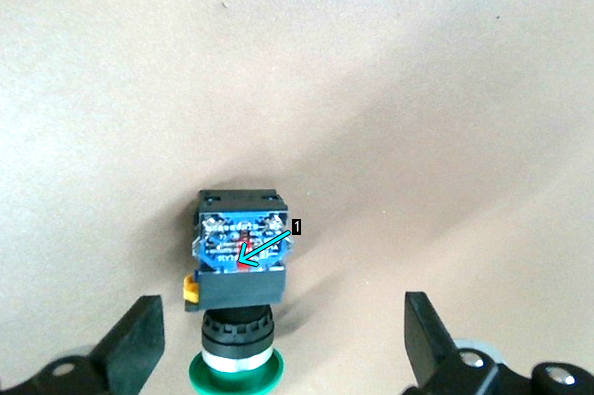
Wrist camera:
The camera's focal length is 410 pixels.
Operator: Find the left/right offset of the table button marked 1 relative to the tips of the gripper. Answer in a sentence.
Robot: The lateral move that lines the hand up with the table button marked 1 is 0.6 inches to the left.
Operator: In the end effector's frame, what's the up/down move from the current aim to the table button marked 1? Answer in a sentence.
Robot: According to the wrist camera, the table button marked 1 sits relative to the claw's center line at 0.8 inches up.
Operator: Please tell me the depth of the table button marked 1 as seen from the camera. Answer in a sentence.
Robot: The table button marked 1 lies at roughly 6.0 inches from the camera.
